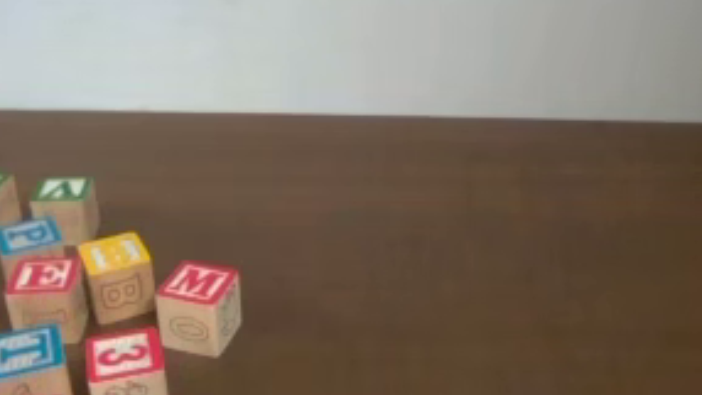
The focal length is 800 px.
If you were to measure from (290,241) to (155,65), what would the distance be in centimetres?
22.9

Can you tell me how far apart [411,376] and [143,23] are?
369mm

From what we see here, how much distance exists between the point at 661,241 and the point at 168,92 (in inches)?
14.97

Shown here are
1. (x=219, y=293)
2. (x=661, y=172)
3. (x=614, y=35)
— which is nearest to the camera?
(x=219, y=293)

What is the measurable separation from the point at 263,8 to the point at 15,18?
18.8 cm

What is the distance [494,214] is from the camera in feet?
1.648

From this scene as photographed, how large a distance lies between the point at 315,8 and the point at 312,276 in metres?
0.244

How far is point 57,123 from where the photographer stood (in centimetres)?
61.1

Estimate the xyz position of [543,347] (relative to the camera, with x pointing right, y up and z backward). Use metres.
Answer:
(0.094, -0.073, -0.389)

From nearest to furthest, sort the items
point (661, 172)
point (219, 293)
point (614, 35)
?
point (219, 293) < point (661, 172) < point (614, 35)

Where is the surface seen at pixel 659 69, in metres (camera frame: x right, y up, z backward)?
(0.241, 0.100, -0.624)

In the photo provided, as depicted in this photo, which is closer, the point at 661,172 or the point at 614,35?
the point at 661,172

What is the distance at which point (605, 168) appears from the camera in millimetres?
567

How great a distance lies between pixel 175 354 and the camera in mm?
377

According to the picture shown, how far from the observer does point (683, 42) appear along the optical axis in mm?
613

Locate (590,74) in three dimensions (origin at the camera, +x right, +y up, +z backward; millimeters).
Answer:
(187, 96, -626)

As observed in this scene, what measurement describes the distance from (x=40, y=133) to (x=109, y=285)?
25.5 cm

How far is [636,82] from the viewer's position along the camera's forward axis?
2.062ft

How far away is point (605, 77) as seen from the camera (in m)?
0.627

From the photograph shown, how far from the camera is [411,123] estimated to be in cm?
62.6

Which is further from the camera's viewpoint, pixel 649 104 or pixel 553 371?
pixel 649 104

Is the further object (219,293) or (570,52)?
(570,52)

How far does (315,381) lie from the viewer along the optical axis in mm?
364
